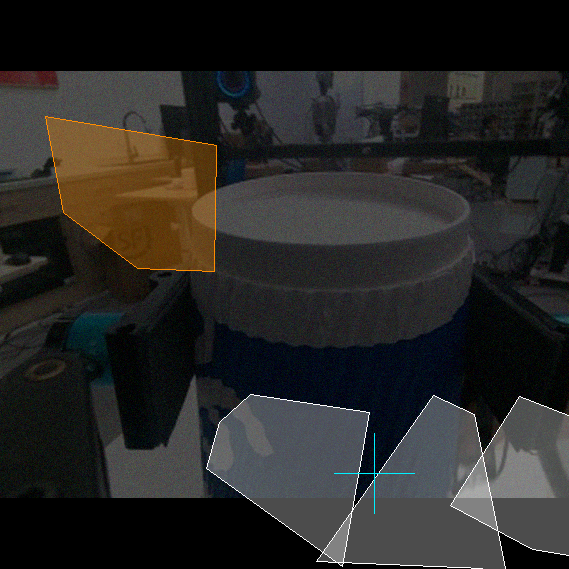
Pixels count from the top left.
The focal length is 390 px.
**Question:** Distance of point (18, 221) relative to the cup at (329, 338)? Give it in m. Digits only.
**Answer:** 2.782

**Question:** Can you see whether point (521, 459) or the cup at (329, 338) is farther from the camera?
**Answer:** point (521, 459)

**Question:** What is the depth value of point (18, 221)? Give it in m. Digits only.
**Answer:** 2.317

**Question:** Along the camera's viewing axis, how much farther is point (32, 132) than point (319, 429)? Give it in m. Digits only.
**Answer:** 2.675

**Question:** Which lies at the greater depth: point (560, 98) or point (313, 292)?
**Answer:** point (560, 98)

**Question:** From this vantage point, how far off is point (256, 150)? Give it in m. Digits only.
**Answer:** 1.269

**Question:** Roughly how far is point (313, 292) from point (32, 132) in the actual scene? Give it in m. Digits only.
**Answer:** 3.398

